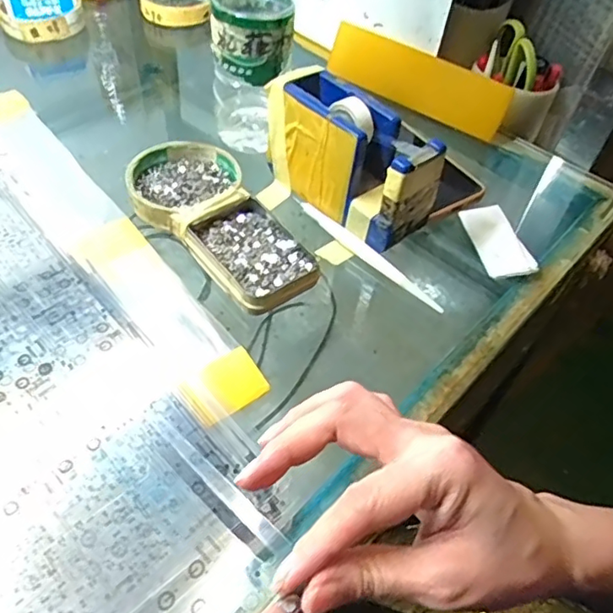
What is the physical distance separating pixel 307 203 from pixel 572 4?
1.101 feet

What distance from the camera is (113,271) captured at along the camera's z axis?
1.197 ft

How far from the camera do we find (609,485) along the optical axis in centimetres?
153.6

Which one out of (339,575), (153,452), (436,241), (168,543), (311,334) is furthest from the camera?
(436,241)

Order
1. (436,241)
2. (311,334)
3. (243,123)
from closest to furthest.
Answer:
(243,123), (311,334), (436,241)

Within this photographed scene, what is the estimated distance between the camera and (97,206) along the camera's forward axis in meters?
0.41

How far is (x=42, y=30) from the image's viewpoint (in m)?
0.58

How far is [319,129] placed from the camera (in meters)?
0.39

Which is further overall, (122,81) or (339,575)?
(122,81)

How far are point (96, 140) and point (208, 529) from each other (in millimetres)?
641

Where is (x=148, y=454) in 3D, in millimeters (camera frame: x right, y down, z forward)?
(-81, 76, 290)

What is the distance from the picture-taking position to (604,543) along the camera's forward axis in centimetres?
25.3

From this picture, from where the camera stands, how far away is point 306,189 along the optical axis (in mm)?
439

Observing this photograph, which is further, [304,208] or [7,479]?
[304,208]

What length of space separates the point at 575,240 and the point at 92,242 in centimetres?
36.3

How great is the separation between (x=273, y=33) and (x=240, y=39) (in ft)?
0.08

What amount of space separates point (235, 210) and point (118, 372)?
0.522 ft

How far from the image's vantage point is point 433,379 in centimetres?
35.3

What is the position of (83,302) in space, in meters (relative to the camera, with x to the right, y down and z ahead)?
(-0.136, -0.002, 0.345)

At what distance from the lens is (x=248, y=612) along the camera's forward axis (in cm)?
21.8

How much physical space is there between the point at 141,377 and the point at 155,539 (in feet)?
0.29

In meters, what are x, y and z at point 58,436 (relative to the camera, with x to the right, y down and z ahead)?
(-0.126, 0.066, 0.288)

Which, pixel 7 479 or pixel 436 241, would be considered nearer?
pixel 7 479
